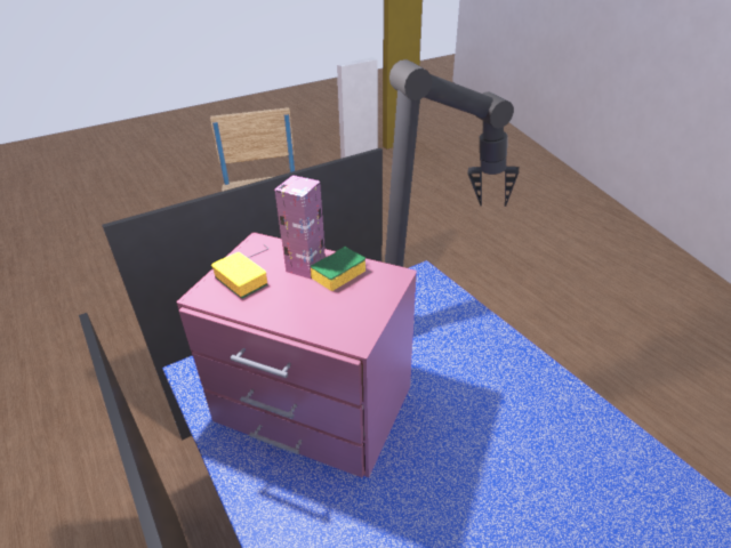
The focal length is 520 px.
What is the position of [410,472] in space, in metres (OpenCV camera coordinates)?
(0.107, 0.469, 1.234)

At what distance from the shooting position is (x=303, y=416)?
45.77 inches

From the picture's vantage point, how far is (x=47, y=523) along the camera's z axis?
1869mm

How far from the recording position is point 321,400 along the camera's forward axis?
1.099 meters

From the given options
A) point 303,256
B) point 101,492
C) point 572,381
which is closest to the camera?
point 303,256

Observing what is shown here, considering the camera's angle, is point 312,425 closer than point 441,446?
Yes

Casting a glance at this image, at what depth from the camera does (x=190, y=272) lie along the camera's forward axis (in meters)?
1.760

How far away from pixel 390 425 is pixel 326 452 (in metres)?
0.185

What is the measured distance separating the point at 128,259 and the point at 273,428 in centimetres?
75.9

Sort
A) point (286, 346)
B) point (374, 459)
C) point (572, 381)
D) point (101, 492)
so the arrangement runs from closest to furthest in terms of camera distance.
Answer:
1. point (286, 346)
2. point (374, 459)
3. point (572, 381)
4. point (101, 492)

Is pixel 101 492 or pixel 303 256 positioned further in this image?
pixel 101 492

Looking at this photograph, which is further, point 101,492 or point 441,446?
point 101,492

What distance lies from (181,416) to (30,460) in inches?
24.78

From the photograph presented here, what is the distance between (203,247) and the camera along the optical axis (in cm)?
174.0

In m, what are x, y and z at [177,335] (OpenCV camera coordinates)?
(-0.672, 0.218, 1.862)

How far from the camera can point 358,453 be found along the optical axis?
1.161 meters

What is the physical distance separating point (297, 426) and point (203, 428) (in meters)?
0.301

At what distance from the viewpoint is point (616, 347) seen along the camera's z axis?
2529mm

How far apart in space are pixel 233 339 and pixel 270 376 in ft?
0.382

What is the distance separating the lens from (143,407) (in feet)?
7.486

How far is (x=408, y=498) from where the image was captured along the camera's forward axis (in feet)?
3.876

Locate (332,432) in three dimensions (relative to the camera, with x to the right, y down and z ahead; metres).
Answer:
(-0.072, 0.350, 1.152)

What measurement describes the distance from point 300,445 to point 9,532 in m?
1.359
